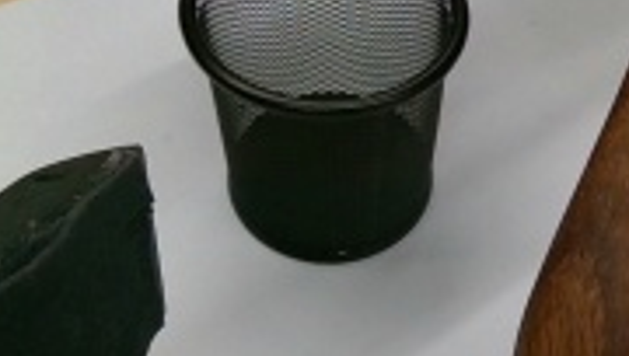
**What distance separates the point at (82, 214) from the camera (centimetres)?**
8.1

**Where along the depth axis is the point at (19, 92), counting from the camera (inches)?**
14.0

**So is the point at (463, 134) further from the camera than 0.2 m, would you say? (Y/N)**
Y

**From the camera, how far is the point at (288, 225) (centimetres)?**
28.7

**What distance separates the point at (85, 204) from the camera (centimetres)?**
8.1

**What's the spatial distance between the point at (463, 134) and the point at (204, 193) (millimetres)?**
112

